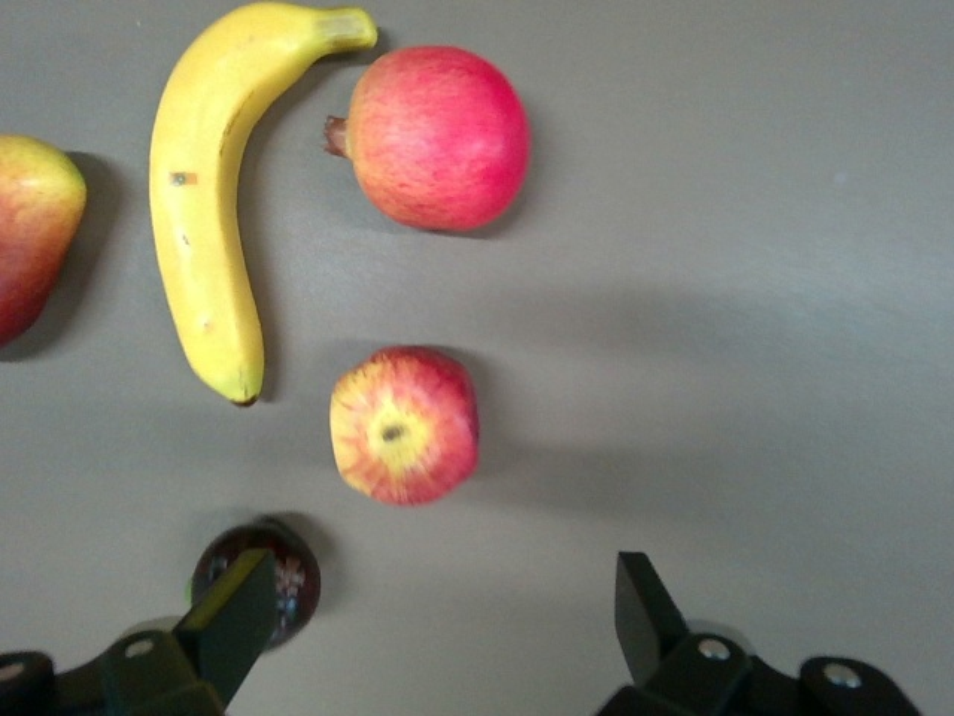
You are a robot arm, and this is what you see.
- If the photo were flipped upside down, which of the apple at (406, 431) or the banana at (254, 52) would end up nearer the bottom edge?
- The banana.
- Compared with the spot now at the image centre, does the banana at (254, 52) slip out of the picture later or earlier when the camera turns left?
- Later.
- From the camera's view, the space between the banana at (254, 52) and the apple at (406, 431) lies on which side of the banana at (254, 52), right or left?
- Right.
